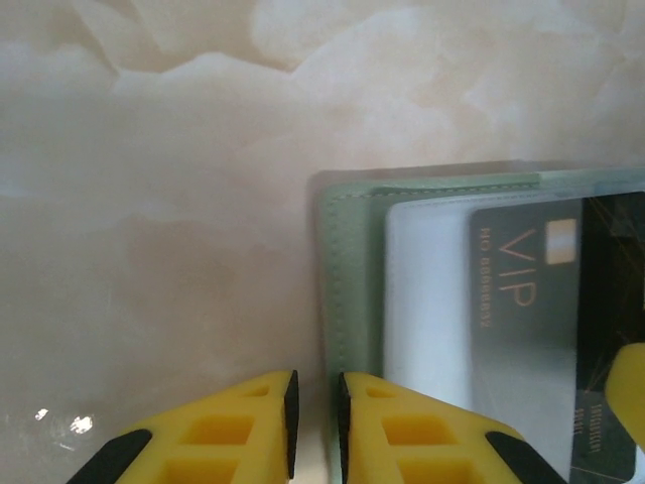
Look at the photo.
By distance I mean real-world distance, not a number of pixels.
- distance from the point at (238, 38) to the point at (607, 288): 11.1 centimeters.
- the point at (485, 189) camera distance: 10.0 centimeters.
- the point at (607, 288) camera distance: 10.5 centimeters.
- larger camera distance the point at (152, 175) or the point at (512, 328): The point at (512, 328).
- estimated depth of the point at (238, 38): 8.1 centimeters.
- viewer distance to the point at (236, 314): 8.8 centimeters.
